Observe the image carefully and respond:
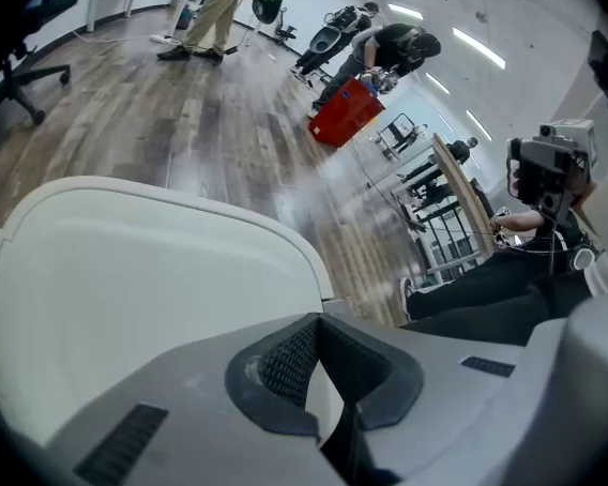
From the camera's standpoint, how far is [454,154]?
1930 millimetres

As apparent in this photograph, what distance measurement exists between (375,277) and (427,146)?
1.14 m

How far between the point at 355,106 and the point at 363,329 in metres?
1.36

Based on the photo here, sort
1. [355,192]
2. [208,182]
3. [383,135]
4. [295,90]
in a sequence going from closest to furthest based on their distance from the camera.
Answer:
[208,182], [355,192], [295,90], [383,135]

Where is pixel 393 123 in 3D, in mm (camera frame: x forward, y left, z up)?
(2453, -1742, 2363)

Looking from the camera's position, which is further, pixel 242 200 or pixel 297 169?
pixel 297 169

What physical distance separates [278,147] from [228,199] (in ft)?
1.63

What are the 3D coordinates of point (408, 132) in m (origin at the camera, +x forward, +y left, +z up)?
(2.319, -1.956, 2.100)

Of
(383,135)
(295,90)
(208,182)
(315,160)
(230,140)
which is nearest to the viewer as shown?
(208,182)

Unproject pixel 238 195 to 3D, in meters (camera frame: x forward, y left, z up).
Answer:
(0.579, 0.251, 0.179)

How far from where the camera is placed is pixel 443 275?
5.427ft

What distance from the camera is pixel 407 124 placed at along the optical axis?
2.30 metres

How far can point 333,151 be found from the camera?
1.26 metres

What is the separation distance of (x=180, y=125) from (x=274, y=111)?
0.72 metres

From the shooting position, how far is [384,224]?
131.1cm

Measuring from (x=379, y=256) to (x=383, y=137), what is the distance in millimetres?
3014

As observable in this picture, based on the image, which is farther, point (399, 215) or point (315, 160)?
point (399, 215)

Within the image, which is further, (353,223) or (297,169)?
(353,223)

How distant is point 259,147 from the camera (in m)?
0.74

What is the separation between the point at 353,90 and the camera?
2.673 feet

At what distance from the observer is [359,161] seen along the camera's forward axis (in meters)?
1.57

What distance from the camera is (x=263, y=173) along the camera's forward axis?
2.276 ft

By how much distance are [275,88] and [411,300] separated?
212.2 cm
